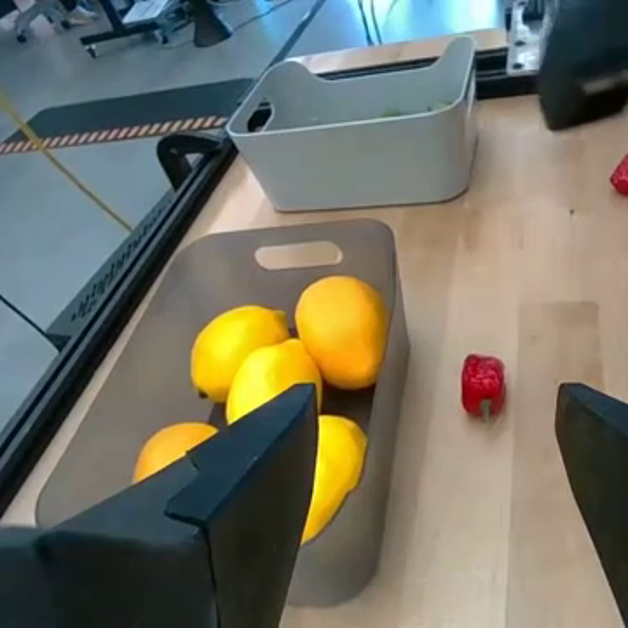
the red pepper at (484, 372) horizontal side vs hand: right
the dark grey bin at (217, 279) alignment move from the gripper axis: 12.2 cm to the left, then 4.4 cm down
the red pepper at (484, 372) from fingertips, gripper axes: 3.9 cm to the right, then 7.5 cm down, then 18.0 cm forward
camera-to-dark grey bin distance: 36.3 cm
